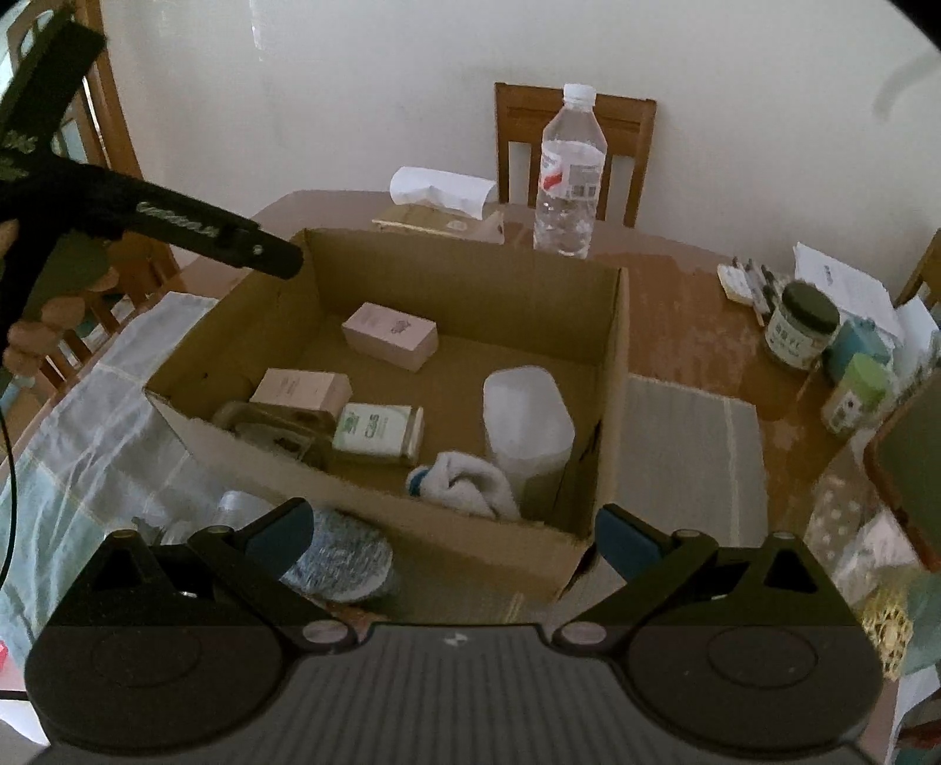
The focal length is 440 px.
Pretend the robot grabs the white tub @ [527, 423] and brings it to the green-and-white packet. Does the gripper carry it left or right in the frame? left
Considering the location of the open cardboard box @ [459, 252], what displacement along the camera's left/right, up/down and forward/back would the white tub @ [527, 423] need to reach it? 1.4 in left; 5.2 in up; 3.8 in forward
From where the camera sits, is the rolled white sock farther or closer than the pink carton @ [390, 335]? closer
In the wrist camera image, does the rolled white sock need to be moved right or left to be at the pale cloth @ [89, 423]? left
Is the rolled white sock at a smaller or larger distance from the camera than the pale cloth @ [89, 423]? Say closer or farther. closer
To bring the pink carton @ [390, 335] to the pale cloth @ [89, 423], should the robot move it toward the left or the right side of the image? left
Please say whether the pink carton @ [390, 335] is narrow enough for gripper fingers that open to 3 in. yep
The rolled white sock doesn't move. Which direction in the frame, up or down, does the open cardboard box @ [459, 252] have to travel to reach it? down
